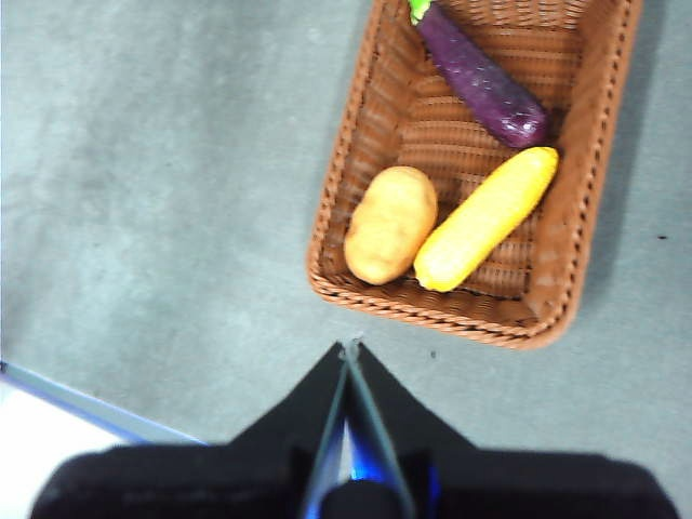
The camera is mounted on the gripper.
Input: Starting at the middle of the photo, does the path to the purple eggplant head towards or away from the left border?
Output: away from
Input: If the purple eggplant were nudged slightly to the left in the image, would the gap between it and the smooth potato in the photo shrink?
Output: yes
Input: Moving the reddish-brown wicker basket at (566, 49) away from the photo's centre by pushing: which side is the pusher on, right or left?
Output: left
